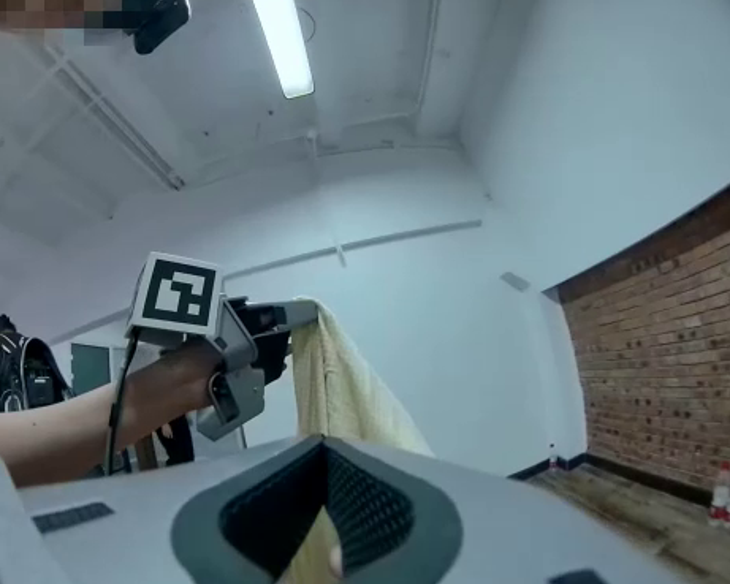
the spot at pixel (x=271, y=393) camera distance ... 57 in
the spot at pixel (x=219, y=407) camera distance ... 7 in
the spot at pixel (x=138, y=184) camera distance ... 71 in
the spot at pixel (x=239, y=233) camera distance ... 71 in
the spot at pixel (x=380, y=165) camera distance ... 77 in
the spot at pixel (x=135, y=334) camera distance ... 5 in
